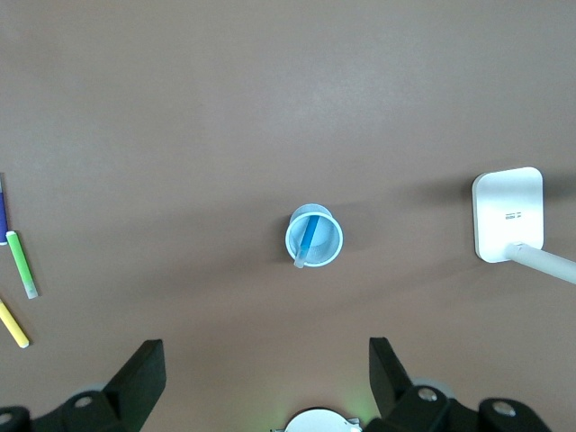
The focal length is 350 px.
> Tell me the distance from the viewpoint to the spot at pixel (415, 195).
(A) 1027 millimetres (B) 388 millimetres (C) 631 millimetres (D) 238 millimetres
C
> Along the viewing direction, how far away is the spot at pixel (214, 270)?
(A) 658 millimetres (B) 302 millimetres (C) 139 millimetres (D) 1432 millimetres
A
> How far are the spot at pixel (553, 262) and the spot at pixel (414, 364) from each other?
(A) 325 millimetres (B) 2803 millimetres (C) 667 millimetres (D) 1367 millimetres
A
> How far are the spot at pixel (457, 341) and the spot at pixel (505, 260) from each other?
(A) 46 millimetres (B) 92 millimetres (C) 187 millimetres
C
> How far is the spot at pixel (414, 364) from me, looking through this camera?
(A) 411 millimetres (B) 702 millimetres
B
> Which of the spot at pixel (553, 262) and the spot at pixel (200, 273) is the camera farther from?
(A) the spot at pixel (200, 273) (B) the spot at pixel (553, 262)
A
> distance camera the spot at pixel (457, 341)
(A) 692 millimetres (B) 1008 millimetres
A
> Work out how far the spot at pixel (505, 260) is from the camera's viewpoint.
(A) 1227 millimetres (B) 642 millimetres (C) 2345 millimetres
B
